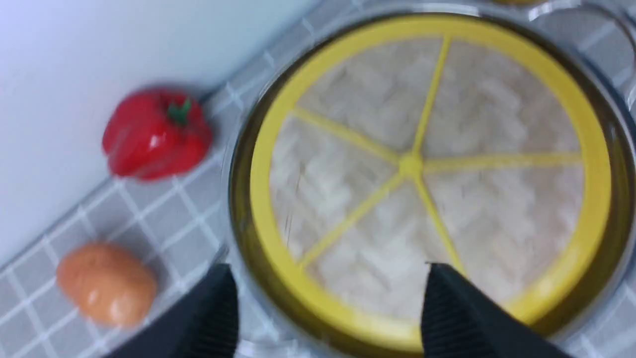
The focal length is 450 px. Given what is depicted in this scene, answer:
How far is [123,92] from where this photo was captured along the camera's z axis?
0.338m

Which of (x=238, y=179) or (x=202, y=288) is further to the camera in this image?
(x=238, y=179)

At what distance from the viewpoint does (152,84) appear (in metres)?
0.351

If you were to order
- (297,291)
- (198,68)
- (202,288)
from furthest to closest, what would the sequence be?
(198,68)
(297,291)
(202,288)

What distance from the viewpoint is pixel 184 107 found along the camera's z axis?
36.3 cm

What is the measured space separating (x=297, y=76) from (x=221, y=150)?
132 mm

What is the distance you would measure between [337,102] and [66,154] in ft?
0.738

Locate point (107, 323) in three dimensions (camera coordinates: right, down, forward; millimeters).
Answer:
(-168, 110, 357)

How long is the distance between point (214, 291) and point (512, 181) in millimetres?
202

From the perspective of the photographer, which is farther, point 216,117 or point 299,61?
point 216,117

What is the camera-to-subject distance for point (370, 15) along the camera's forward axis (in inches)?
11.69

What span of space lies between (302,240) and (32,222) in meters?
0.278

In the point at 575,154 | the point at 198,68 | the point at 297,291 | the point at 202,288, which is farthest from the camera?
the point at 198,68

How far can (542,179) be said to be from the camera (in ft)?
0.809

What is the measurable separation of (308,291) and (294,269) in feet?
0.051

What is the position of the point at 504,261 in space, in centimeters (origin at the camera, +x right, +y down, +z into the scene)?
(10.0, 4.2, 24.4)

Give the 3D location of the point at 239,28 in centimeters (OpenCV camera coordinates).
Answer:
(-6.4, -12.5, 35.9)

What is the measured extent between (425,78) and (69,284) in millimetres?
312

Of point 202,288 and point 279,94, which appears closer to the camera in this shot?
point 202,288

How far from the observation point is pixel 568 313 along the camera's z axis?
0.799ft

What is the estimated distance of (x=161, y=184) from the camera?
16.19 inches

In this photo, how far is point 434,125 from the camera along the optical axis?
0.268 metres

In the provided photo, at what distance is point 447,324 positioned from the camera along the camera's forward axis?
0.098 m
